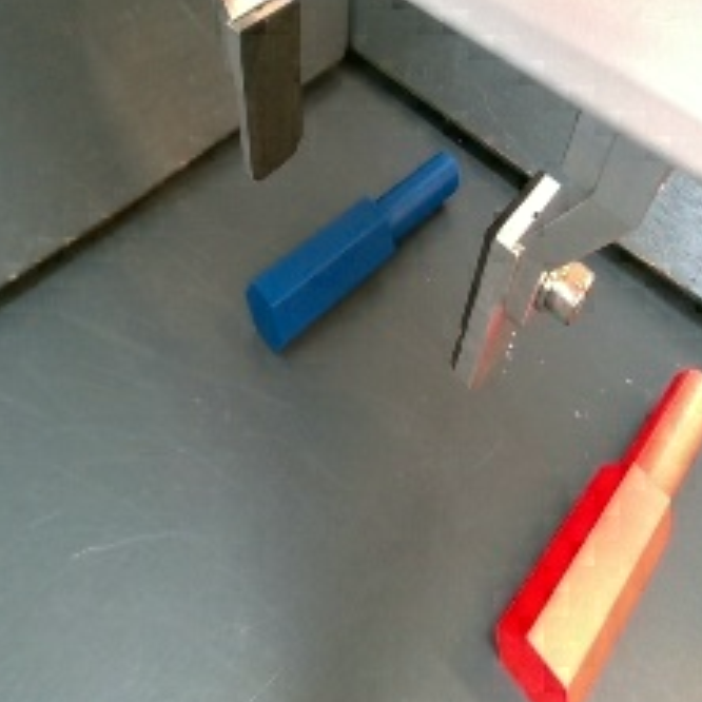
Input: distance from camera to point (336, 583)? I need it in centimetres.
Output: 14.4
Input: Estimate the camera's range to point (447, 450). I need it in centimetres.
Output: 16.7
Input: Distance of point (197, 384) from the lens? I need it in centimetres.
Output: 17.0
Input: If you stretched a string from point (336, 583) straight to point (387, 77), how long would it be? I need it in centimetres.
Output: 20.7
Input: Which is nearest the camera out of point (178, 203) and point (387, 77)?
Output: point (178, 203)
